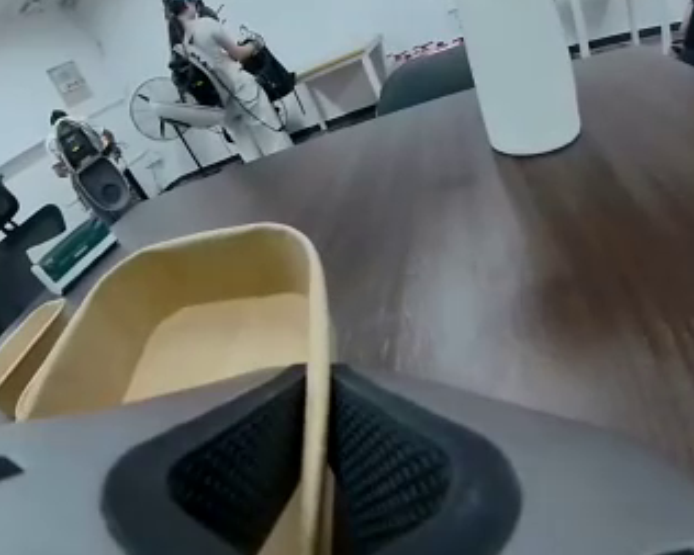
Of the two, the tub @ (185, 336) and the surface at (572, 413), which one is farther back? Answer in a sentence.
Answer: I'd go with the tub @ (185, 336).
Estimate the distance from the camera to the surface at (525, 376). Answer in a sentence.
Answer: It's 5.9 in away.
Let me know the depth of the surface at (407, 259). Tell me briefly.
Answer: Approximately 9.5 in.
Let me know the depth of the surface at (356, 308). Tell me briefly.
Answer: Approximately 9.0 in.
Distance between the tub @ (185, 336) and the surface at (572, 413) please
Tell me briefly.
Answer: About 6.9 in apart.
